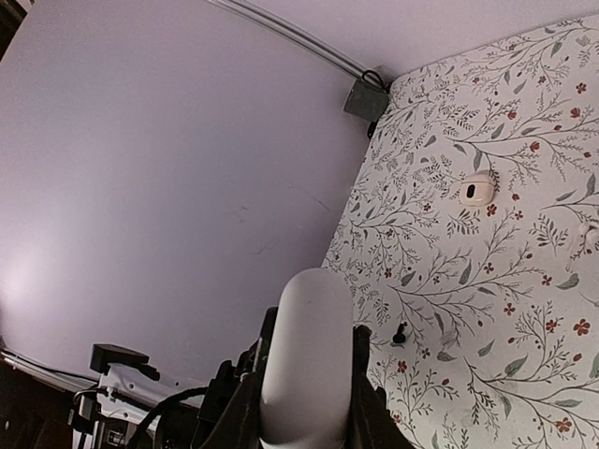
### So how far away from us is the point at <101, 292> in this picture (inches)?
I'd say 24.6 inches.

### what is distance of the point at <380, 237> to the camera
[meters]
About 0.576 meters.

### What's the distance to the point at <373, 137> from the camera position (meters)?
Around 0.728 meters.

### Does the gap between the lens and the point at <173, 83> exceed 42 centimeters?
Yes.

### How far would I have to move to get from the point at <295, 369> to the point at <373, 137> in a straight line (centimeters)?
It comes to 71.9 centimeters.

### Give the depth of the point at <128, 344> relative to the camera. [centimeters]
Approximately 65.6 centimeters.

